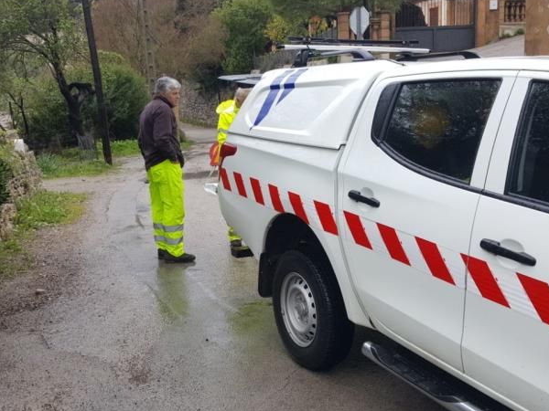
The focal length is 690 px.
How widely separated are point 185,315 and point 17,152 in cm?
685

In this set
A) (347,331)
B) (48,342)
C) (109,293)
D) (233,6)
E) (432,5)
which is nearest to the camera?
(347,331)

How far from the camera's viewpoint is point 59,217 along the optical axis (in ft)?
31.3

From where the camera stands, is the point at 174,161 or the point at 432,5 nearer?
the point at 174,161

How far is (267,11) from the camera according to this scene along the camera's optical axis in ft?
116

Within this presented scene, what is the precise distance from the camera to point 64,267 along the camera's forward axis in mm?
6905

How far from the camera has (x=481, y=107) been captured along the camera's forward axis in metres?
2.95

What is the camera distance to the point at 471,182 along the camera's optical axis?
284 cm

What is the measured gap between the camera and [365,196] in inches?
133

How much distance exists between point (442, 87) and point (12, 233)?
634cm

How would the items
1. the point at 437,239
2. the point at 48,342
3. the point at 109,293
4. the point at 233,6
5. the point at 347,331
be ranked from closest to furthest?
the point at 437,239
the point at 347,331
the point at 48,342
the point at 109,293
the point at 233,6

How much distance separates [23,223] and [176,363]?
202 inches

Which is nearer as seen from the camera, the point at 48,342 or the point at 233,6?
the point at 48,342

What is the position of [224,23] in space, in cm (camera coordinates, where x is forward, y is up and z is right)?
(3643, 964, -263)

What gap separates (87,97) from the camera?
81.8 ft

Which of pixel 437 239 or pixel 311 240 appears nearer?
pixel 437 239

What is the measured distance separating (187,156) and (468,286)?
17.8 metres

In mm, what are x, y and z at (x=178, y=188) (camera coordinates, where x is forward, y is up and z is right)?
(6830, 168, -950)

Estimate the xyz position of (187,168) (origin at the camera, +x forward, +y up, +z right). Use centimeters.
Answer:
(1630, 88, -207)

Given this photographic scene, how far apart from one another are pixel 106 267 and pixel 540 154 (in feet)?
16.8

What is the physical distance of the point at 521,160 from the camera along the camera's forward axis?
8.79 feet

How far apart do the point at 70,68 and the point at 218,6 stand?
18.4 metres

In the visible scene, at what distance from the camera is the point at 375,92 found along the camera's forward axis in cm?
364
